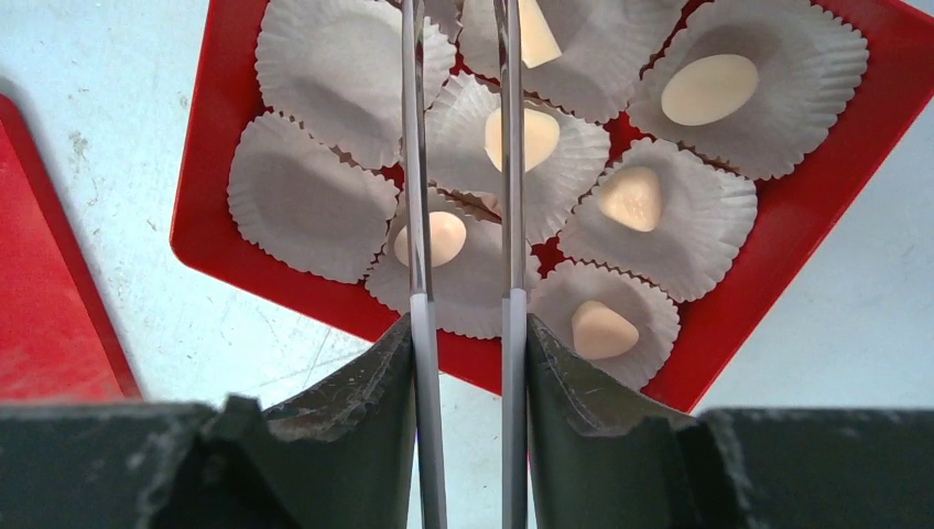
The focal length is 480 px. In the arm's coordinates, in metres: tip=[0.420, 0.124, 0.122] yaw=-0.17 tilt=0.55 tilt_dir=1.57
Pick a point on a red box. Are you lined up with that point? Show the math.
Red box: pixel (805, 201)
Spot straight below the gripper: (490, 237)
Error right in the image ≈ 0.136 m
Error up in the image ≈ 0.023 m
Image right, in the arm's axes = (cos(yaw), sin(yaw)) = (cos(-0.17), sin(-0.17)) = (0.986, -0.169)
Image up, in the arm's axes = (-sin(yaw), cos(yaw)) = (0.169, 0.986)
Move = error right × image right + error up × image up = 0.136 × (0.986, -0.169) + 0.023 × (0.169, 0.986) = (0.138, 0.000) m
New position = tip + move = (0.420, 0.124) + (0.138, 0.000) = (0.558, 0.124) m
Distance to move = √(0.138² + 0.000²) = 0.138 m
Lined up (within 0.02 m)? 0.138 ≥ 0.02, so no
